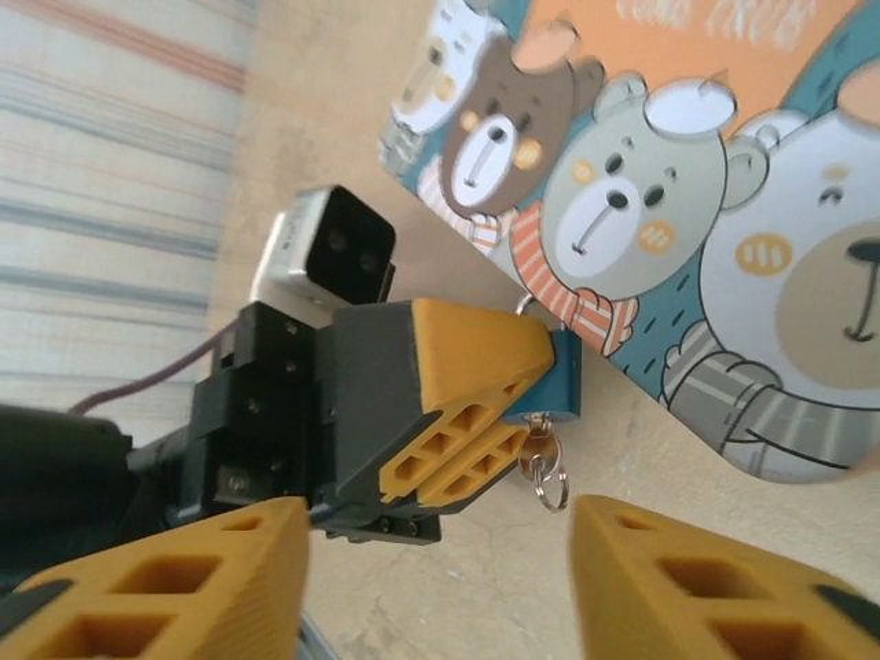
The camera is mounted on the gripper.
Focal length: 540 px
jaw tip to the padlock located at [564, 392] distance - 6.5 cm
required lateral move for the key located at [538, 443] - right
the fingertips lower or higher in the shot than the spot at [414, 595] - higher
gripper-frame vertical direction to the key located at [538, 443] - down
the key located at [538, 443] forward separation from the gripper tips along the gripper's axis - 5.8 cm
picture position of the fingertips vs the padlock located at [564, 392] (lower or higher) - lower
